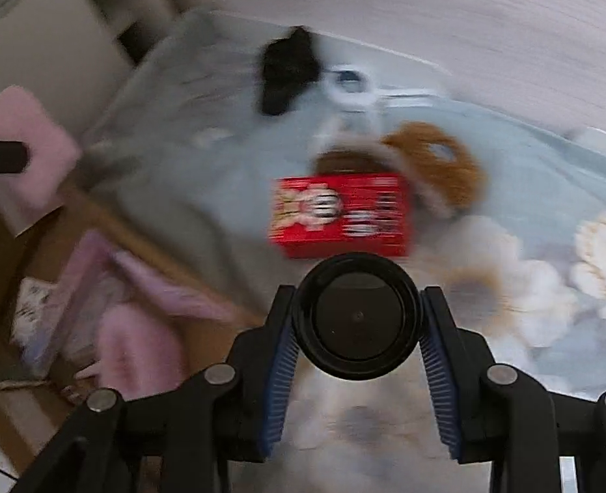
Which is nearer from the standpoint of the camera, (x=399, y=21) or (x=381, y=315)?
(x=381, y=315)

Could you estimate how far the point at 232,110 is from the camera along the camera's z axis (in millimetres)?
353

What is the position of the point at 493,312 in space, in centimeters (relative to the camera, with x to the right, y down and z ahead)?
(12.3, 4.7, 24.2)

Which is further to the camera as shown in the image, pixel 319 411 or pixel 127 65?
pixel 127 65

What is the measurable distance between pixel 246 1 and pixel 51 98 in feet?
0.729

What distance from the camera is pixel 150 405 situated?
0.253 ft

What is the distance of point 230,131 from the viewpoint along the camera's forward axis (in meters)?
0.343

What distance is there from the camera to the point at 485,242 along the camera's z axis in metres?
0.260

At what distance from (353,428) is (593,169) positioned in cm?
26.7

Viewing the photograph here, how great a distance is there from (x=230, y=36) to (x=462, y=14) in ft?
0.815

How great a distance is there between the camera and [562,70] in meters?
0.216

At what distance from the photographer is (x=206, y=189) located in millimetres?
329

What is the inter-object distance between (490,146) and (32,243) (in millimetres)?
448

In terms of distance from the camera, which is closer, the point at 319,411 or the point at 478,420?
the point at 478,420

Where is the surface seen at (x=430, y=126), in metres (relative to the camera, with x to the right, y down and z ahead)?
(0.087, -0.081, 0.256)

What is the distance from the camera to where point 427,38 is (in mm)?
259

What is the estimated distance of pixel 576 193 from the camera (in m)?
0.253

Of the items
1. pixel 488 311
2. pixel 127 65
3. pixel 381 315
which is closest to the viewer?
pixel 381 315

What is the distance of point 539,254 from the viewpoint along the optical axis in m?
0.247

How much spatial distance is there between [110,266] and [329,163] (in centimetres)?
19.5

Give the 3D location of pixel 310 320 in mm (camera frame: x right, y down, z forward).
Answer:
(2, 20, 107)

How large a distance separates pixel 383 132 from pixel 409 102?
42mm

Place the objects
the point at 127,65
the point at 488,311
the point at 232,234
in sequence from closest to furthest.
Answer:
the point at 488,311 < the point at 232,234 < the point at 127,65
